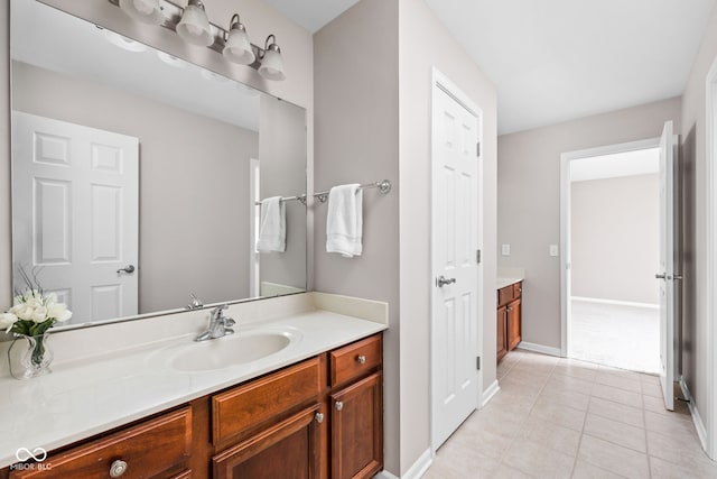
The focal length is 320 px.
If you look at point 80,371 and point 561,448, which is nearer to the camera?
point 80,371

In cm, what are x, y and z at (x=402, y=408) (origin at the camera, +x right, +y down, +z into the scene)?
(21, 82, 152)

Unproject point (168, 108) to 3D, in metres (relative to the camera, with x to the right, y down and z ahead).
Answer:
(-0.84, -0.58, 1.39)

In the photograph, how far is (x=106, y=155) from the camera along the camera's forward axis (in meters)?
1.22

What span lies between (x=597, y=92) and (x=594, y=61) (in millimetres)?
572

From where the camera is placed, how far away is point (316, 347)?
48.6 inches

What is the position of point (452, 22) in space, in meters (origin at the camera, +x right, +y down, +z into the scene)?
(0.56, -1.29, 1.88)

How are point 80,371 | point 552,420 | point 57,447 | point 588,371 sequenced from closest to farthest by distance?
1. point 57,447
2. point 80,371
3. point 552,420
4. point 588,371

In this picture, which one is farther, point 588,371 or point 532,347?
point 532,347

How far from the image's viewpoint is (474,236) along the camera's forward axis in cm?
223

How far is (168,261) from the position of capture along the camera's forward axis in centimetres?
140

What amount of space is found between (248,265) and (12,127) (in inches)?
38.6

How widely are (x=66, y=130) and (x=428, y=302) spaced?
170cm

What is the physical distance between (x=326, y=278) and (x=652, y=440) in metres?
2.18

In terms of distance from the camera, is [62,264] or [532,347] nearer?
[62,264]

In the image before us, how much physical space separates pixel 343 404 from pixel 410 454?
56 centimetres

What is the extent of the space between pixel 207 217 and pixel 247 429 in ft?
3.16

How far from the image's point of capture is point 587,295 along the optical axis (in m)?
6.37

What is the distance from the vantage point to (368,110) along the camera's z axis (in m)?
1.64

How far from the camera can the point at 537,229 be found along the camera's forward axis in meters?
3.49

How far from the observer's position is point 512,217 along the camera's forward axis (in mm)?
3672

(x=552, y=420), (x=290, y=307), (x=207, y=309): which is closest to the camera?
(x=207, y=309)

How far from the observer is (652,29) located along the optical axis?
1.93 m
